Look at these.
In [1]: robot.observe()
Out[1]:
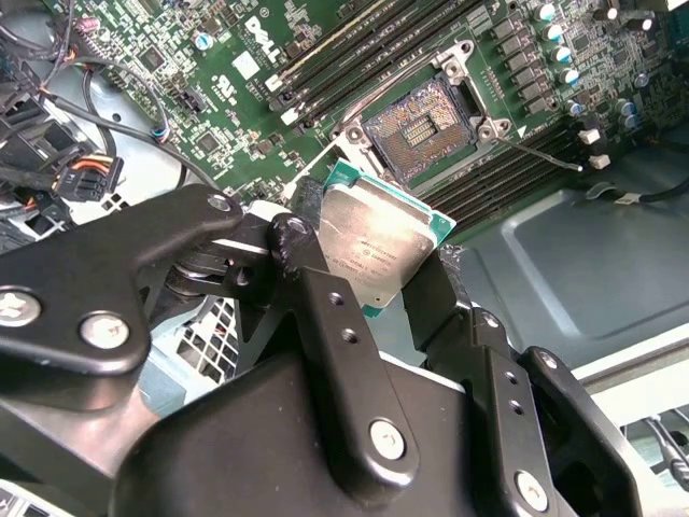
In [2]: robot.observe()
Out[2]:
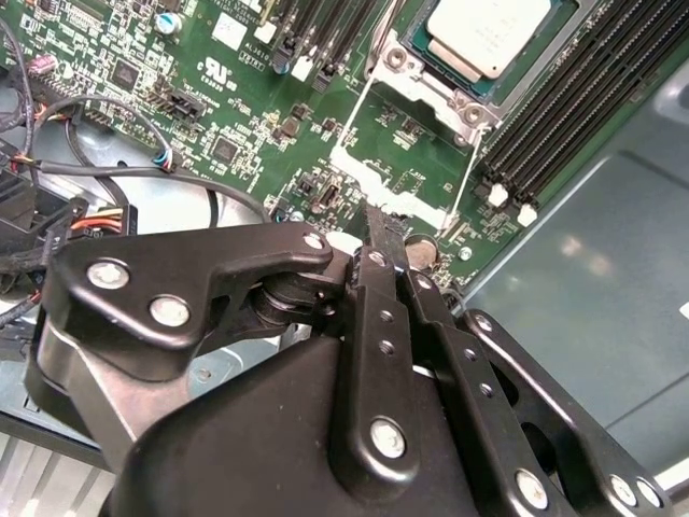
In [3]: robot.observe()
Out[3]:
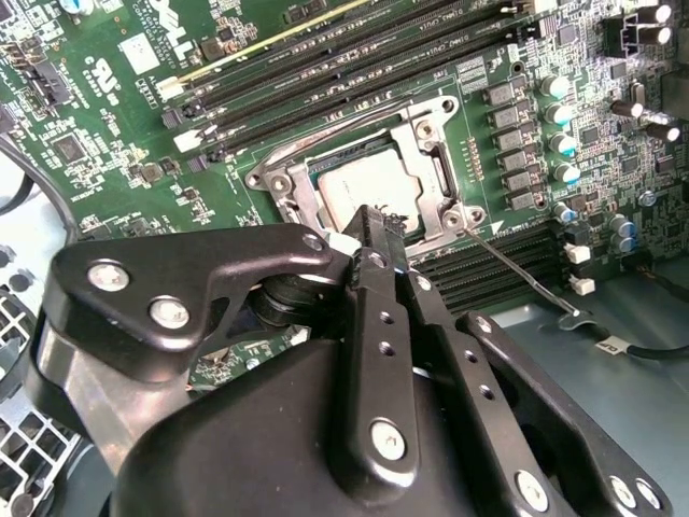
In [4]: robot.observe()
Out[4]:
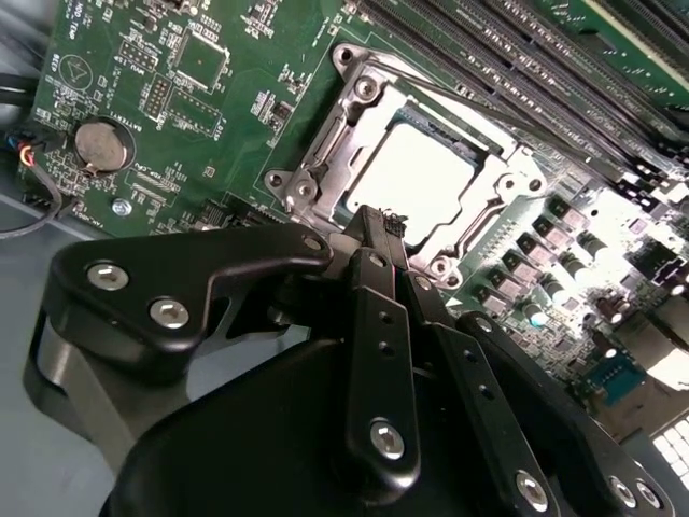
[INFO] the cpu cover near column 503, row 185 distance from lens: 17.4 centimetres
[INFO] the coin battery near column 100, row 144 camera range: 16.7 centimetres
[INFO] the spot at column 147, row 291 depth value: 7.4 centimetres
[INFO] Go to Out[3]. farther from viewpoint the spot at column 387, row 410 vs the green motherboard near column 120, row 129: the green motherboard near column 120, row 129
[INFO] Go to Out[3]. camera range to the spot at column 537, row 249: 22.0 centimetres
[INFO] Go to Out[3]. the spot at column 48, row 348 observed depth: 7.1 centimetres
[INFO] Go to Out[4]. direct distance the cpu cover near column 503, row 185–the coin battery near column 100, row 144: 16.2 centimetres
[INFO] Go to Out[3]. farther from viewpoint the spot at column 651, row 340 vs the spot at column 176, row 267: the spot at column 651, row 340
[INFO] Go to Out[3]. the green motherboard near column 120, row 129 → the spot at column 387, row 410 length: 18.2 centimetres
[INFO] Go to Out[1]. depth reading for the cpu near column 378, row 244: 14.5 centimetres
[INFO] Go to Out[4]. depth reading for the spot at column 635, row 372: 21.7 centimetres
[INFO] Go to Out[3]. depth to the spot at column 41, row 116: 18.8 centimetres
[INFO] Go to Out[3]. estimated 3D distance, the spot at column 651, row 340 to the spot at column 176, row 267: 20.8 centimetres
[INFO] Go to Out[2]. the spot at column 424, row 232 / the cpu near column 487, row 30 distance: 10.6 centimetres
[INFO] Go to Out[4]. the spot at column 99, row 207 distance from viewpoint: 18.7 centimetres
